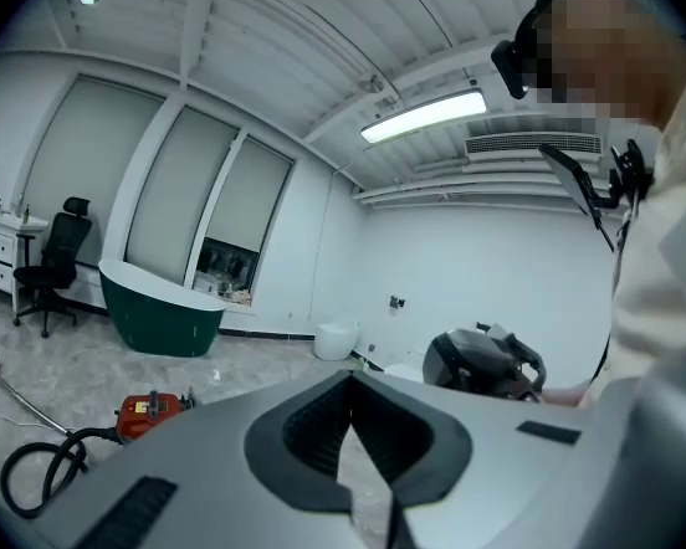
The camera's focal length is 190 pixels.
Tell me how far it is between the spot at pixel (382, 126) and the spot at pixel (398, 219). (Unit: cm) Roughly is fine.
150 cm
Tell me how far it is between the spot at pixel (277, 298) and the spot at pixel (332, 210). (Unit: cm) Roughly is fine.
157 cm
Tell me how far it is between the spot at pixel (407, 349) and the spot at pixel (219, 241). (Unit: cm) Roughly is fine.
274 cm
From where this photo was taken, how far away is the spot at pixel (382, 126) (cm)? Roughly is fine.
148 cm
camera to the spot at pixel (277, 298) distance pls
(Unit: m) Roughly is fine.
2.56 m
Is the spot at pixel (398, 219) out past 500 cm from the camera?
no
